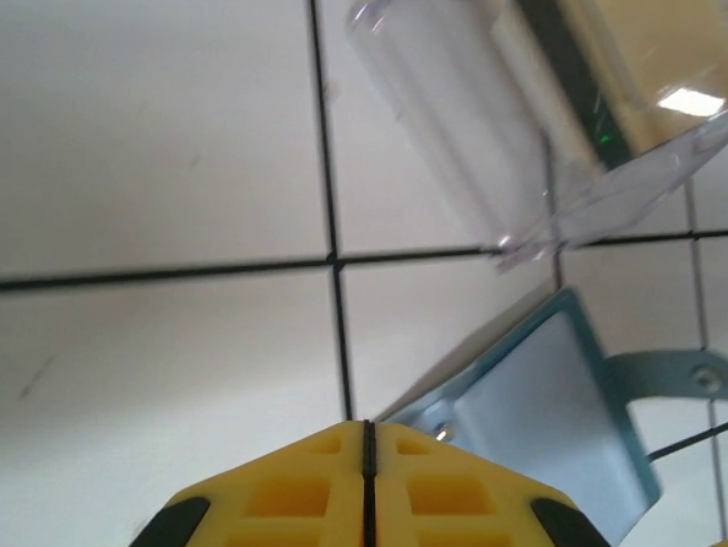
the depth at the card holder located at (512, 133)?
19.1 cm.

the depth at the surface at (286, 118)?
15.0 cm.

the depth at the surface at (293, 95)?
15.2 cm.

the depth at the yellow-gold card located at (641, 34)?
15.2 cm.

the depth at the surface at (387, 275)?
16.4 cm.

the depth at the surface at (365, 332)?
16.0 cm.

